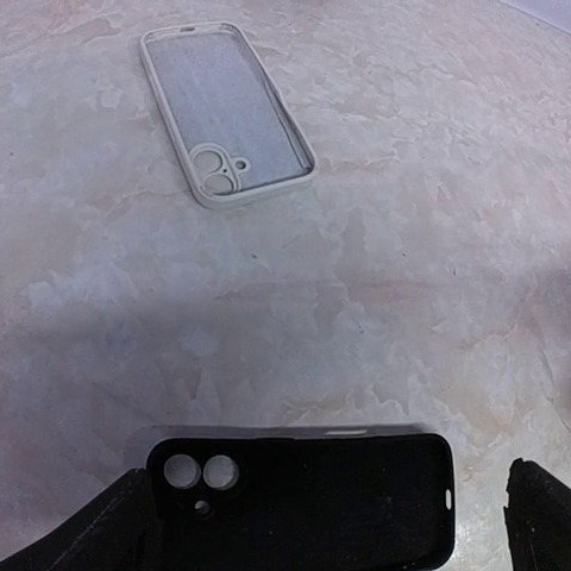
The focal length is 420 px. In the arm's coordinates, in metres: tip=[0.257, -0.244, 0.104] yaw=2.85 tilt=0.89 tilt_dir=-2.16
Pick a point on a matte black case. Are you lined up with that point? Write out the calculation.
Matte black case: at (301, 488)
Going straight down, the gripper lands at: (258, 471)
Error right in the image ≈ 0.020 m
Error up in the image ≈ -0.008 m
Image right, in the arm's axes = (cos(yaw), sin(yaw)) = (cos(2.85), sin(2.85)) = (-0.958, 0.287)
Image up, in the arm's axes = (-sin(yaw), cos(yaw)) = (-0.287, -0.958)
Move = error right * image right + error up * image up = 0.020 * (-0.958, 0.287) + (-0.008) * (-0.287, -0.958) = (-0.017, 0.013) m
Goal = tip + move = (0.257, -0.244) + (-0.017, 0.013) = (0.240, -0.231) m
Distance to move = sqrt((-0.017)^2 + 0.013^2) = 0.021 m
Lined up (within 0.02 m)? 0.021 >= 0.02, so no
